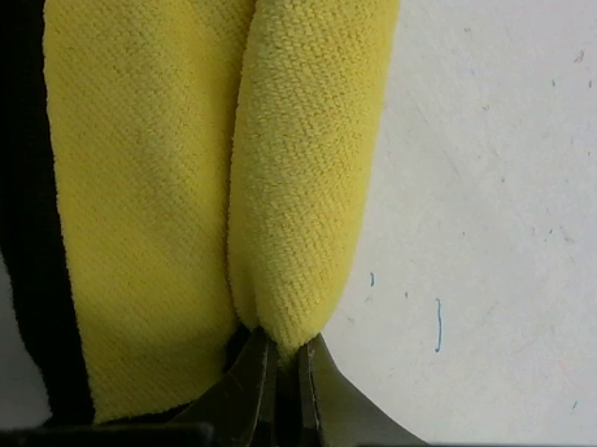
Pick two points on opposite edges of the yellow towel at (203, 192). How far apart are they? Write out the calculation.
Physical span ~ 7.6 cm
Opposite edges: (59, 192), (365, 192)
Span in the image = 365 - 59 = 306 px
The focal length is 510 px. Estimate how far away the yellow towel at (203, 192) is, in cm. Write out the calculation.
Depth = focal length * physical span / span in the image = 510 * 7.6 / 306 = 12.7 cm
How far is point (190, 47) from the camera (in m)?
0.123
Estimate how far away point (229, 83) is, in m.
0.129
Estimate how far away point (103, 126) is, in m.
0.121
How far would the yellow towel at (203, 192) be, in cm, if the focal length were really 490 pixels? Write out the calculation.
Depth = focal length * physical span / span in the image = 490 * 7.6 / 306 = 12.2 cm
